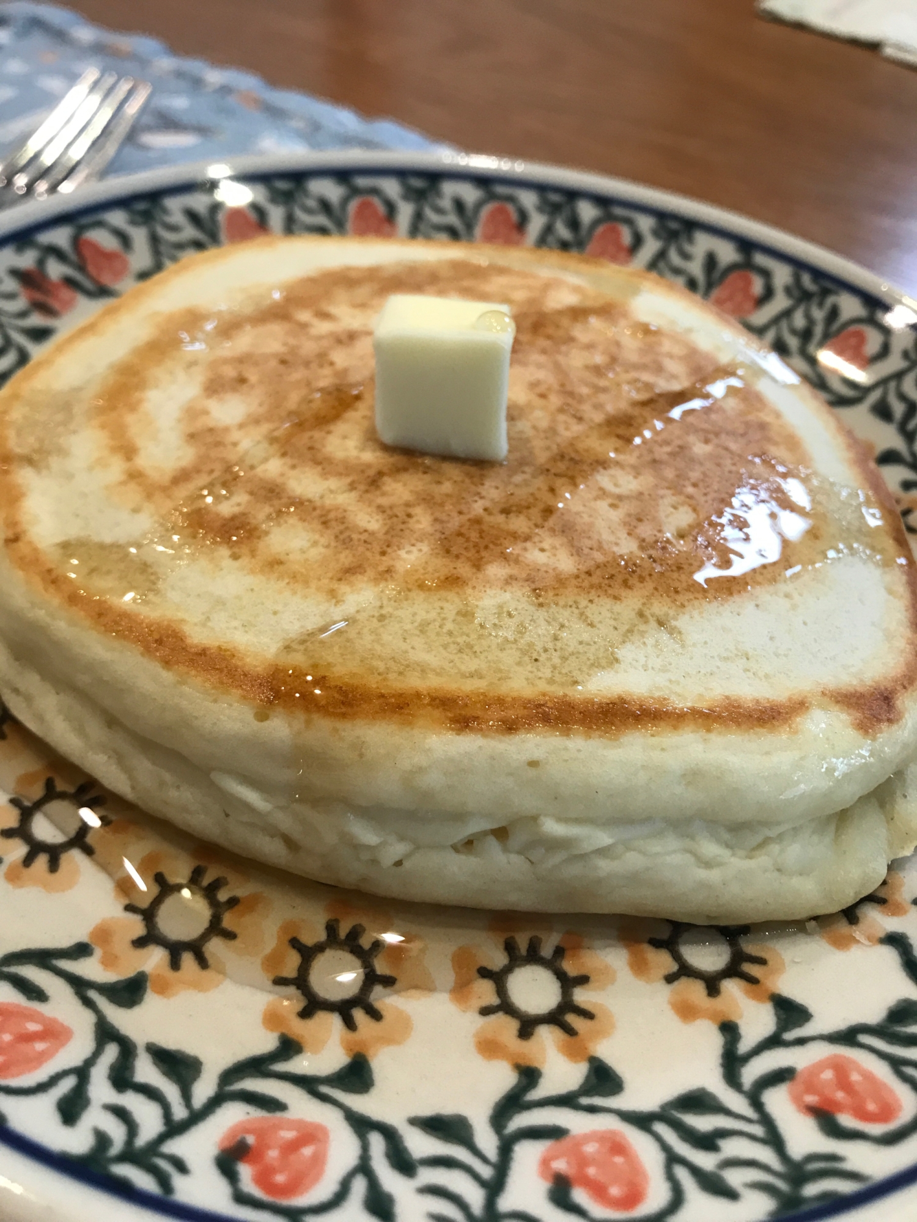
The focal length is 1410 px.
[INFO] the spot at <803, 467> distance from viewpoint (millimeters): 221
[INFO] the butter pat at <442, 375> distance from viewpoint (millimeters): 198
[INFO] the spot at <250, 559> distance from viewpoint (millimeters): 193
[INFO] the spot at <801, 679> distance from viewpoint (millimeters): 188
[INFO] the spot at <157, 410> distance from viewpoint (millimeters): 215
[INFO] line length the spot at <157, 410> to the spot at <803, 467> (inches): 4
